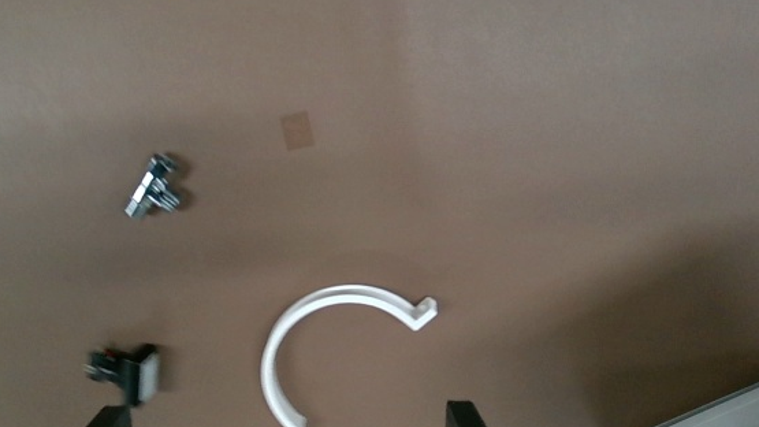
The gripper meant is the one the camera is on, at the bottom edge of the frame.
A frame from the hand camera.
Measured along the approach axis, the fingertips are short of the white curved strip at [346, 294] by 30.6cm.
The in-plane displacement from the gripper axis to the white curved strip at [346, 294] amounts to 2.8cm to the right and 3.8cm down.
